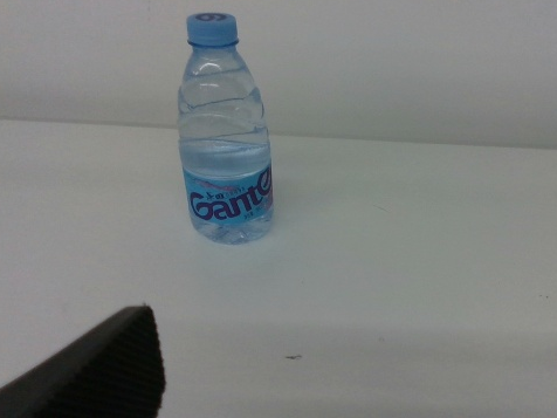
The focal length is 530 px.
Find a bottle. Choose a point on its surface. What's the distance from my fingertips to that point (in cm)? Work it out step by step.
Where the fingertips would meet: pixel (369, 352), depth ≈ 11.9 cm
Bottle: pixel (224, 138), depth ≈ 36.7 cm
Ahead = object depth − fingertip depth = 36.7 − 11.9 = 24.8 cm
Right of the fingertips ≈ -8.6 cm
Down from the fingertips ≈ -8.1 cm
Distance = √(ahead² + right² + down²) = √(24.8² + (-8.6)² + (-8.1)²) = 27.5 cm
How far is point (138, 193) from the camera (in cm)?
47.0
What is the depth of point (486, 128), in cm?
64.6
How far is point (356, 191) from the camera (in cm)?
49.6
